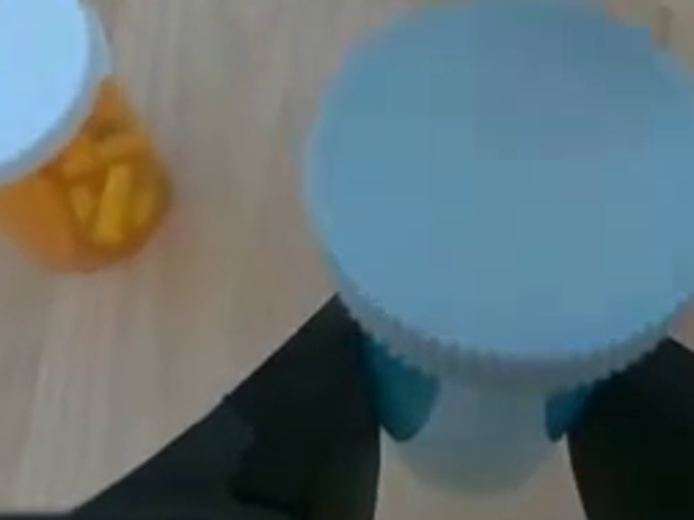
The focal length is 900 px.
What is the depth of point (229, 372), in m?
0.196
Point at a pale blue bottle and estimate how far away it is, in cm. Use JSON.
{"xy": [516, 226], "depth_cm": 5.3}
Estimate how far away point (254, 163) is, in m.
0.215
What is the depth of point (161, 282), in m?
0.205
